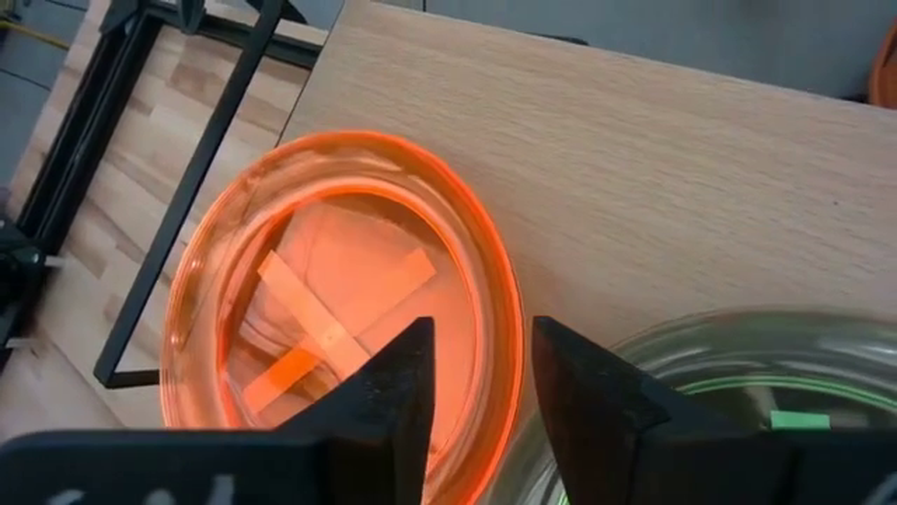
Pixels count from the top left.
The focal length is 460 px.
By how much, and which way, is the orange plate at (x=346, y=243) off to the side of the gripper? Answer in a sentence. Seen from the wrist camera, the orange plate at (x=346, y=243) is offset from the fingertips by 2.0 in left.
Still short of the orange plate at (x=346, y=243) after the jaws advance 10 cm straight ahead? no
